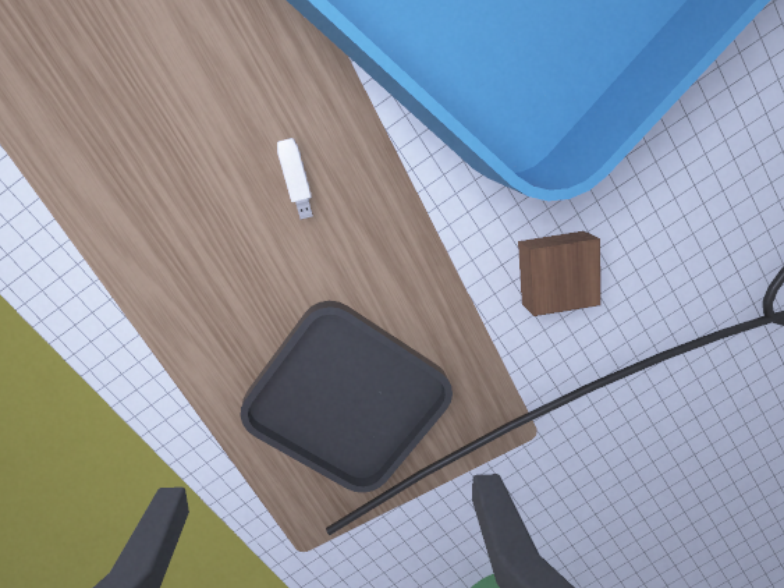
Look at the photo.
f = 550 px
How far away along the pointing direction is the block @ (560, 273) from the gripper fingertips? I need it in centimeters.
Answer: 21.2 cm from the fingertips.
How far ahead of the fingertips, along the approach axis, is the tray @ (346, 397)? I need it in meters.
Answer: 0.223 m in the pointing direction.
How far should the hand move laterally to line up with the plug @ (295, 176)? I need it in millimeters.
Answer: It comes to 28 mm left.
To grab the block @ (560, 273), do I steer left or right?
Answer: Should be right.
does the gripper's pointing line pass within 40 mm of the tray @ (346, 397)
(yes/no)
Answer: No
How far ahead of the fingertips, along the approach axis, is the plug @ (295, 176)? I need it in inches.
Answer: About 8.5 in.
